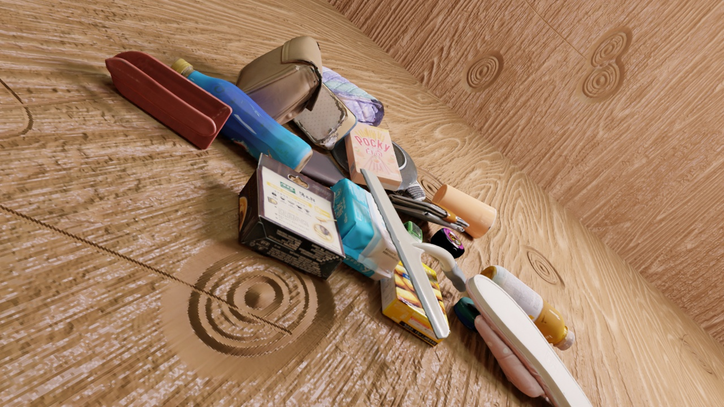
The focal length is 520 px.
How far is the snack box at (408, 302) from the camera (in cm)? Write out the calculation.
Endpoints: (422, 263), (423, 340)
Actual span ≈ 10.2 cm
Apparent span = √((423 - 422)² + (340 - 263)²) = 77 px
Distance from the camera = focal length · actual span / apparent span = 520 · 10.2 / 77 = 68.9 cm
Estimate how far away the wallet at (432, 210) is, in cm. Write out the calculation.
Endpoints: (389, 199), (467, 224)
Actual span ≈ 14.8 cm
Apparent span = √((467 - 389)² + (224 - 199)²) = 82 px
Distance from the camera = focal length · actual span / apparent span = 520 · 14.8 / 82 = 93.9 cm
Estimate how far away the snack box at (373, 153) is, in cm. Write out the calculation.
Endpoints: (366, 124), (366, 185)
Actual span ≈ 10.9 cm
Apparent span = 185 - 124 = 61 px
Distance from the camera = focal length · actual span / apparent span = 520 · 10.9 / 61 = 92.9 cm
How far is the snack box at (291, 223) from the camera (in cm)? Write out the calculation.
Endpoints: (239, 199), (344, 254)
Actual span ≈ 13.9 cm
Apparent span = √((344 - 239)² + (254 - 199)²) = 119 px
Distance from the camera = focal length · actual span / apparent span = 520 · 13.9 / 119 = 60.7 cm
